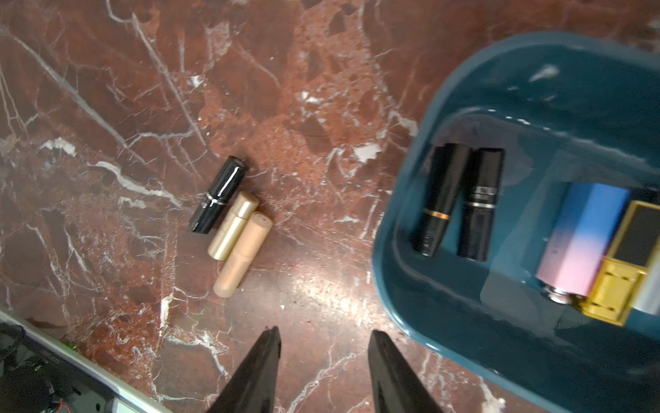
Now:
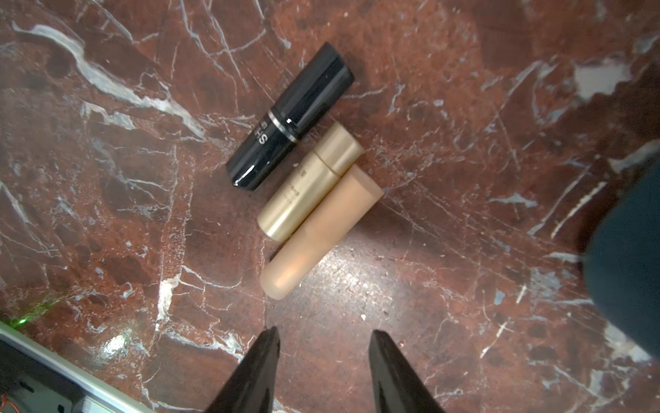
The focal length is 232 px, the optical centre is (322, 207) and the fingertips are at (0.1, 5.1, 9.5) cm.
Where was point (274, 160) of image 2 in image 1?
[213, 215]
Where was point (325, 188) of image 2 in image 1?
[239, 227]
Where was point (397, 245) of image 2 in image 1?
[291, 255]
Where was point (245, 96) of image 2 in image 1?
[200, 183]
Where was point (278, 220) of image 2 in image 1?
[218, 249]
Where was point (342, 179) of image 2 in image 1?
[248, 221]
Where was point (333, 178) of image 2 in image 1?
[243, 221]
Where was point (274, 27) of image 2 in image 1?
[210, 148]
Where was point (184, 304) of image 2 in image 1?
[176, 313]
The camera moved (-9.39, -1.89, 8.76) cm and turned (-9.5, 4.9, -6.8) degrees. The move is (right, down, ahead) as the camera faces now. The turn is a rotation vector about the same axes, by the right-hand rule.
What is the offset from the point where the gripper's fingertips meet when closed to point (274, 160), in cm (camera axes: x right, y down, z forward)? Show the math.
In image 1: (213, 215)
Lens distortion: small
Without the rotation = (213, 215) rotated by (9.5, -4.9, 6.8) degrees = (188, 161)
Parallax in x = 188 - 274 = -86 px
Pixels from centre = 188 - 322 = -134 px
Depth = (focal length · move right - pixels from centre · move ahead) / parallax = (232 · (-9.39) - (-134) · 8.76) / (-86) = (-2178.48 - (-1173.84)) / (-86) = -1004.64 / (-86) = 11.7 cm
Right of the camera ≈ -2.4 cm
Down from the camera ≈ -2.2 cm
From the fingertips = (right, down, depth) - fingertips = (-2.4, -2.2, 11.7) - (0.1, 5.1, 9.5) = (-2.5, -7.3, 2.2) cm
Between the fingers? no
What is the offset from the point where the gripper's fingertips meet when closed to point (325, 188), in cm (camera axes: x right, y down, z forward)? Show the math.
In image 1: (239, 227)
Lens distortion: small
Without the rotation = (239, 227) rotated by (9.5, -4.9, 6.8) degrees = (216, 177)
Parallax in x = 216 - 325 = -109 px
Pixels from centre = 216 - 322 = -106 px
Depth = (focal length · move right - pixels from centre · move ahead) / parallax = (232 · (-9.39) - (-106) · 8.76) / (-109) = (-2178.48 - (-928.56)) / (-109) = -1249.92 / (-109) = 11.5 cm
Right of the camera = (x - centre x) · depth / focal length = (325 - 322) · 11.5 / 232 = 0.1 cm
Down from the camera = (y - centre y) · depth / focal length = (188 - 207) · 11.5 / 232 = -0.9 cm
From the fingertips = (right, down, depth) - fingertips = (0.1, -0.9, 11.5) - (0.1, 5.1, 9.5) = (0.0, -6.0, 2.0) cm
Between the fingers? no
